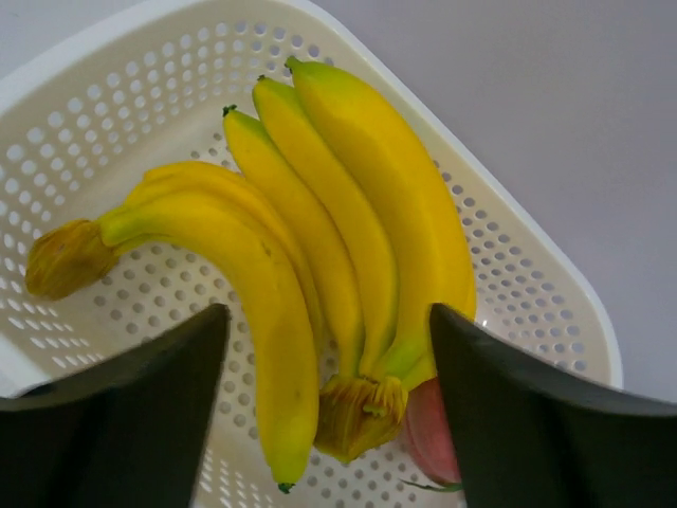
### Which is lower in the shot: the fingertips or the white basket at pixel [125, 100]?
The fingertips are lower in the shot.

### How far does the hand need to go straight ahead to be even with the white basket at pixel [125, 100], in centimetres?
Ignoring sideways offset, the white basket at pixel [125, 100] is ahead of the fingertips along the tool axis by 12.6 centimetres.

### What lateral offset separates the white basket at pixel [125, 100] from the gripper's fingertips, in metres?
The arm's lateral step to align the jaws with the white basket at pixel [125, 100] is 0.110 metres to the left.

